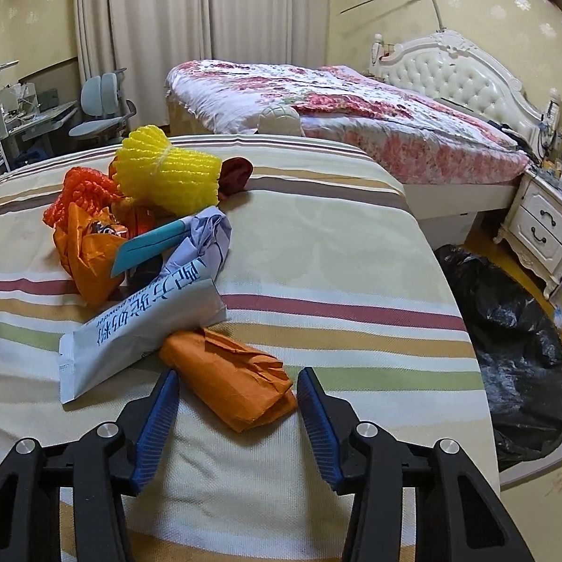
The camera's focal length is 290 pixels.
object width the orange plastic bag seen at (244, 384) (mm): 30
the orange plastic bag seen at (244, 384) len (mm): 51
foreground pick, the orange plastic bag seen at (244, 384) vs the striped cloth seen at (330, 281): orange plastic bag
straight-line distance the orange plastic bag seen at (244, 384) to the striped cloth seen at (330, 281) (mm): 91
